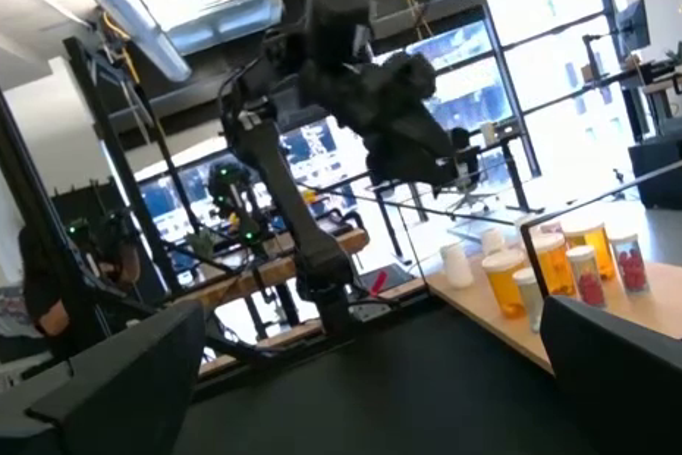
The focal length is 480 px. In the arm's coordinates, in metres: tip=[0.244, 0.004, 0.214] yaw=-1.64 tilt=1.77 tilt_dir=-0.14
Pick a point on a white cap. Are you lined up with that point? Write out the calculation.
White cap: pixel (503, 260)
Where the gripper would land if lowered straight down: below the image
Error right in the image ≈ 0.143 m
Error up in the image ≈ 0.410 m
Image right, in the arm's axes = (cos(yaw), sin(yaw)) = (cos(-1.64), sin(-1.64)) = (-0.069, -0.998)
Image up, in the arm's axes = (-sin(yaw), cos(yaw)) = (0.998, -0.069)
Move = error right × image right + error up × image up = 0.143 × (-0.069, -0.998) + 0.410 × (0.998, -0.069) = (0.399, -0.171) m
New position = tip + move = (0.244, 0.004) + (0.399, -0.171) = (0.643, -0.167) m
Length of the move = √(0.399² + (-0.171)²) = 0.434 m
Lined up (within 0.02 m)? 0.434 ≥ 0.02, so no
